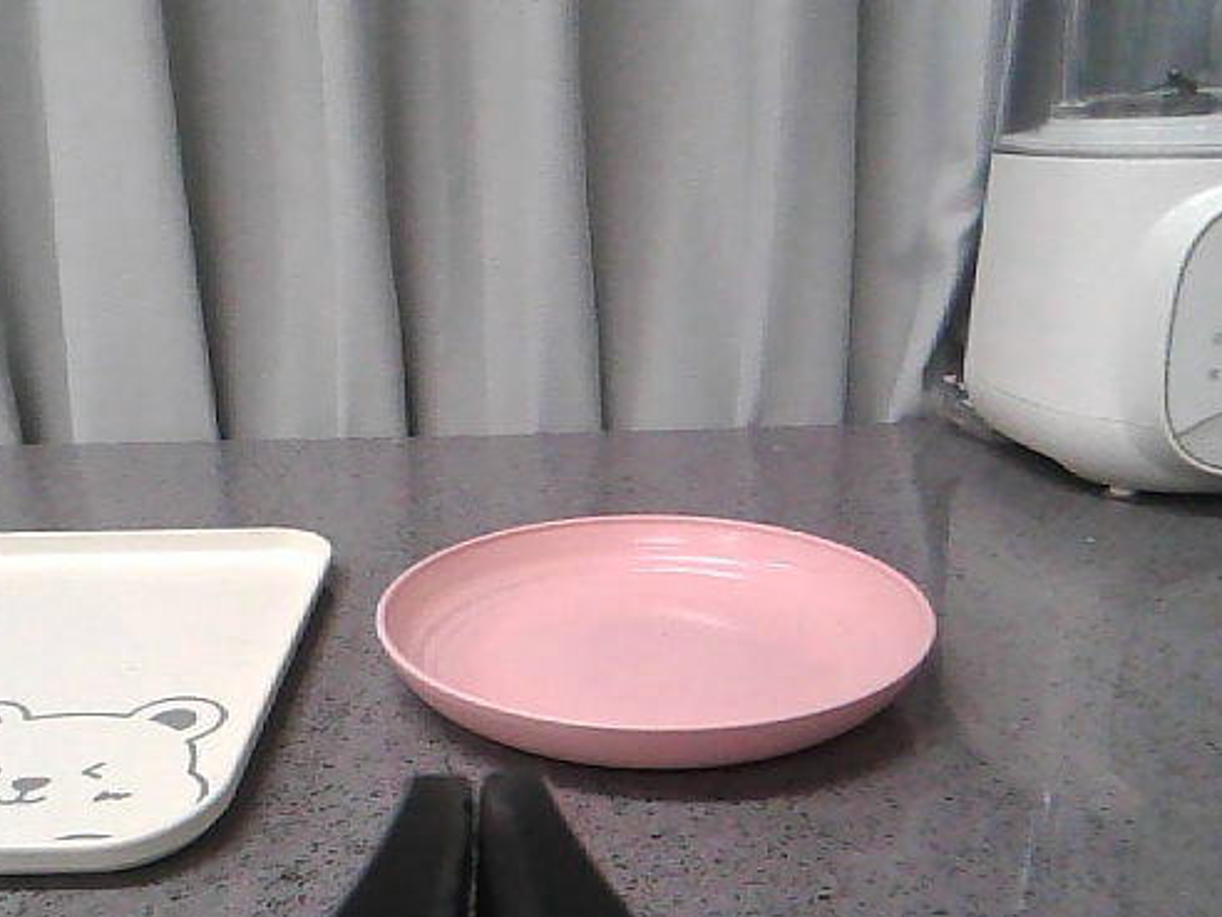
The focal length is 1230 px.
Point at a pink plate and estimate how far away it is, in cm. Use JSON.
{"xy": [642, 639], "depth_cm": 47.6}
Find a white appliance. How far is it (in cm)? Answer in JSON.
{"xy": [1121, 304], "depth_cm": 58.0}
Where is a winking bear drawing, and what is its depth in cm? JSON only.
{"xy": [8, 776], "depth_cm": 39.8}
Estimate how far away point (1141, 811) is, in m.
0.362
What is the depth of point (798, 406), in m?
0.801
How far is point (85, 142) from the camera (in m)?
0.755
